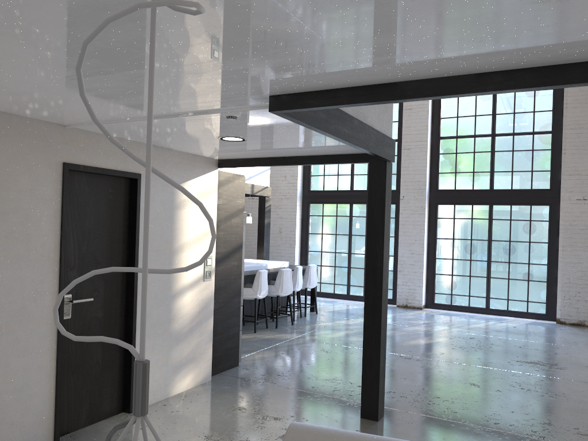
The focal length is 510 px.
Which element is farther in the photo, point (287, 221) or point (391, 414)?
point (287, 221)

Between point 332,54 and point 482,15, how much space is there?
0.59 m

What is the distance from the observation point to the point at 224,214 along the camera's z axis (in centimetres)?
552

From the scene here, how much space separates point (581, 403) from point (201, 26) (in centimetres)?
504

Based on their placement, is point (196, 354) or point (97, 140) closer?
point (97, 140)

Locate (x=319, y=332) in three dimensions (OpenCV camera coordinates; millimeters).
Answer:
(397, 1612, 7906)

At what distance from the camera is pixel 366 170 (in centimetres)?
1153

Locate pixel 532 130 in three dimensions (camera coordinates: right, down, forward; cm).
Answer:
(464, -191, 994)

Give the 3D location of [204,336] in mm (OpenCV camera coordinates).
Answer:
(-907, 1089, 5140)

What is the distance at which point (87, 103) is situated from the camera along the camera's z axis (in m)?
0.38

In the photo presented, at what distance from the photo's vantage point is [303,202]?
12.2 meters

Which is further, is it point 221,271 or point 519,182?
point 519,182

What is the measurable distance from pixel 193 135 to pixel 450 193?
780cm

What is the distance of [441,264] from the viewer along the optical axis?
35.2ft

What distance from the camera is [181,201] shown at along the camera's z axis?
478cm

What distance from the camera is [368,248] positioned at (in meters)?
4.34

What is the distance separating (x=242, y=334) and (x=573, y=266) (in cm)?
618

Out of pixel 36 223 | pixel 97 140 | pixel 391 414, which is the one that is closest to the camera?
pixel 36 223

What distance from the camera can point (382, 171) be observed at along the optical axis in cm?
429

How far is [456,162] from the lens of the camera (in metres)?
10.6

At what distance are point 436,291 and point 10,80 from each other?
31.4 ft

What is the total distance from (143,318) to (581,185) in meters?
10.4

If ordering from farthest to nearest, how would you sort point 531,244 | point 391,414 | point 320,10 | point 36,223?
point 531,244
point 391,414
point 36,223
point 320,10
